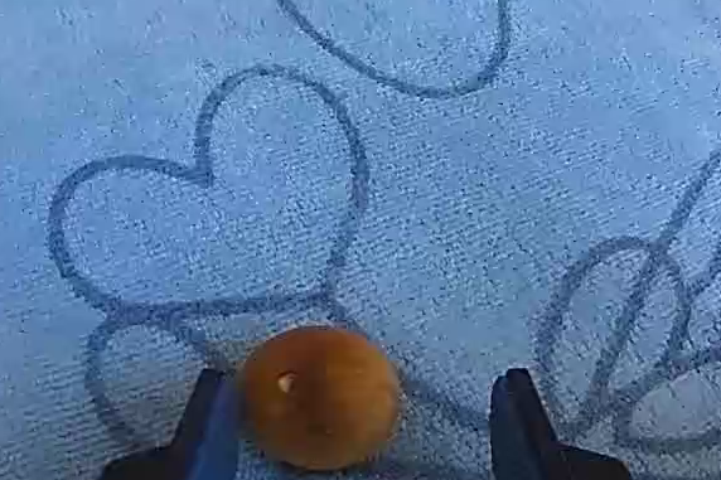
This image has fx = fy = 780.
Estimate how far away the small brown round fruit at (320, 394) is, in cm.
13.4
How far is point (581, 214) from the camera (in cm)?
18.0
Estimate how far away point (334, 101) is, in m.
0.19
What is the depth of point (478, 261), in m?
0.17
